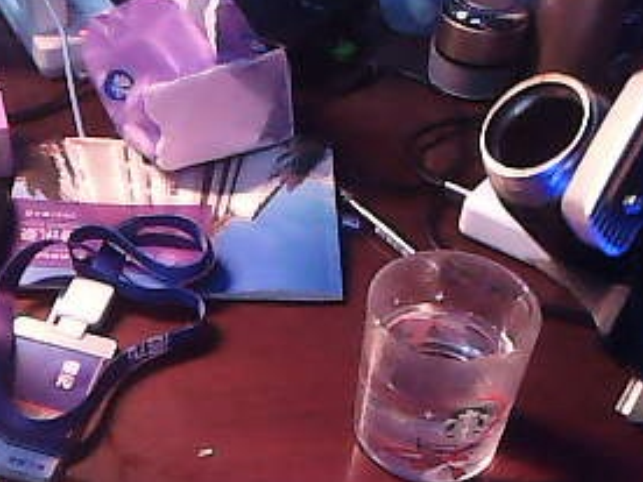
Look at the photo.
### Would the surface at <637, 189> be farther from the viewpoint than the surface at <266, 306>? Answer yes or no.
No.

### Which would the camera see as farther away: the surface at <103, 47> or the blue lanyard badge at pixel <68, 380>?
The surface at <103, 47>.

### From where the camera sits, does the surface at <306, 424> lie nearer than the surface at <485, 40>? Answer yes or no.
Yes.

### The surface at <5, 299> — depth?
0.590 meters.

### What's the depth of the surface at <336, 289> in this frame?
0.628 meters.

### Tell me how far it is between the surface at <306, 424> and the blue lanyard badge at pixel <68, 380>.
0.129 meters.

